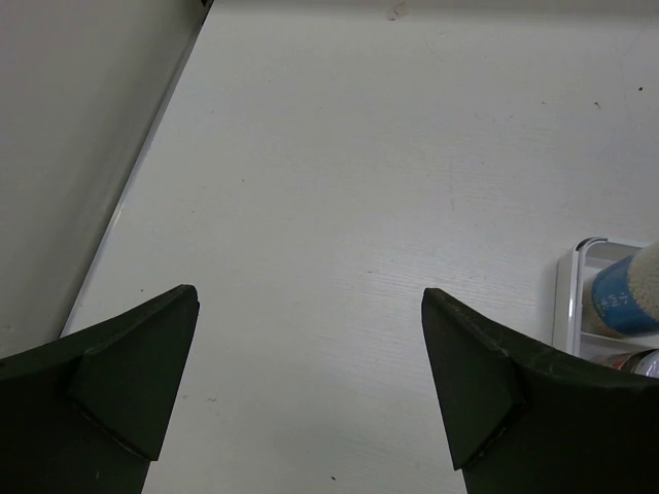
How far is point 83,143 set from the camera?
1.577ft

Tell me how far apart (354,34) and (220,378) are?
1.465ft

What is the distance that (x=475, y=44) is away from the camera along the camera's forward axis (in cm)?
48.4

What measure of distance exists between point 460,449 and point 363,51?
1.648 feet

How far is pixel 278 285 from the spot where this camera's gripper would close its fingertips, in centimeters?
27.2

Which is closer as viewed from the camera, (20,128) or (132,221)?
(20,128)

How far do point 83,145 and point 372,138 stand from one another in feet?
1.129

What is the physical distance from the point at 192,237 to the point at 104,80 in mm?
232

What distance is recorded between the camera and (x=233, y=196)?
18.28 inches

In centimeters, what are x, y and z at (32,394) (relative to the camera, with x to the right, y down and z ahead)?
(-4.9, 2.4, 6.8)

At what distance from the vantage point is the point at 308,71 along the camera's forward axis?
20.09 inches

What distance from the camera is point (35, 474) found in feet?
0.235

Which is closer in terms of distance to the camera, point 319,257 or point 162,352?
point 162,352

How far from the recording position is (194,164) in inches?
19.26

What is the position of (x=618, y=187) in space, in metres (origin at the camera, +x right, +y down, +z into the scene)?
(0.295, -0.063, 0.398)

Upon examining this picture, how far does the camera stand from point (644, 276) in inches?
10.13

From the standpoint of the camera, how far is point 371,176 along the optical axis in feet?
1.460

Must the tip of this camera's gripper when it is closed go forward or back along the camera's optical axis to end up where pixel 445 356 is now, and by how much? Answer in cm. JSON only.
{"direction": "back", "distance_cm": 2.8}

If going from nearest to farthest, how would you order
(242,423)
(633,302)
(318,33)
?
(633,302) < (242,423) < (318,33)

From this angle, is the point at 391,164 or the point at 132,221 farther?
the point at 132,221

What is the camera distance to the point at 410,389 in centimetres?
36.4

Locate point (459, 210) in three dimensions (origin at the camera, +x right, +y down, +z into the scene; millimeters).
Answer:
(142, -42, 416)

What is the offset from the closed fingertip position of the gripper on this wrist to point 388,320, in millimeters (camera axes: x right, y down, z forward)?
(70, 50, 239)

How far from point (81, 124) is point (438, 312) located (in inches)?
19.68

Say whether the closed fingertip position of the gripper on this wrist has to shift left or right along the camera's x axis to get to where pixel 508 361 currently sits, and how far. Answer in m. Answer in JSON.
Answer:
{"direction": "right", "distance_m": 0.043}

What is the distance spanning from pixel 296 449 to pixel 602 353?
280 millimetres

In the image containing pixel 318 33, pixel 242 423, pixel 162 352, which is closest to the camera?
pixel 162 352
